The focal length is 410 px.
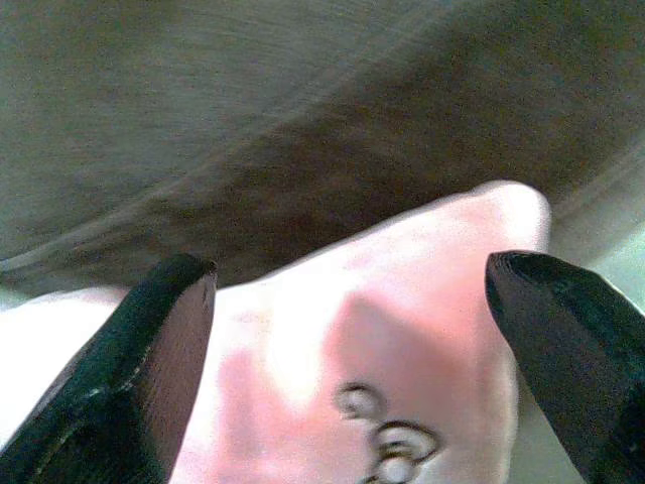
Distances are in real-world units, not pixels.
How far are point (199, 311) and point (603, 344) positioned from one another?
0.073 metres

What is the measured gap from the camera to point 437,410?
0.115 m

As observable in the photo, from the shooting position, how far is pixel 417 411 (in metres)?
0.117

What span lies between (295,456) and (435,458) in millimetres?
41

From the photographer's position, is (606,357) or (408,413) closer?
(606,357)

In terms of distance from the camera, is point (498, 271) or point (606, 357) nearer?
point (606, 357)

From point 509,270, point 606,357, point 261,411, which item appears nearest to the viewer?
point 606,357

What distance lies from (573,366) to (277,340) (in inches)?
3.32

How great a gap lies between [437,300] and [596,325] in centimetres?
5.5

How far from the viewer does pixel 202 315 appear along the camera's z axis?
91 mm

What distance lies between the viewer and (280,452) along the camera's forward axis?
0.399 feet

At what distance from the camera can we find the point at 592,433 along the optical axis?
0.065 m

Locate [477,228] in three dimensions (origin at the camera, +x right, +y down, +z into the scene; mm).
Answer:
(48, -4, 127)

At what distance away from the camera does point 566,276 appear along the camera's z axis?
0.248 ft

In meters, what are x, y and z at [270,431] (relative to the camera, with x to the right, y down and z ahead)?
(-0.016, 0.057, 0.123)

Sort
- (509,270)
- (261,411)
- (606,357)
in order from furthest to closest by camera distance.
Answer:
(261,411) → (509,270) → (606,357)

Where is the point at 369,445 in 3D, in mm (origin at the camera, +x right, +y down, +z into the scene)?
(14, 61, 121)

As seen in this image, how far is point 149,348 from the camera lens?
6.2 centimetres

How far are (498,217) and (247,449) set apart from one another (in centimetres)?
10.5

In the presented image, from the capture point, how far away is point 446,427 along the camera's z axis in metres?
0.115

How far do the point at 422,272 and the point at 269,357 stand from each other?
0.179 feet

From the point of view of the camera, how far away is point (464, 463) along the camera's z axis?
0.117 metres

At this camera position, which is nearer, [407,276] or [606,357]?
[606,357]
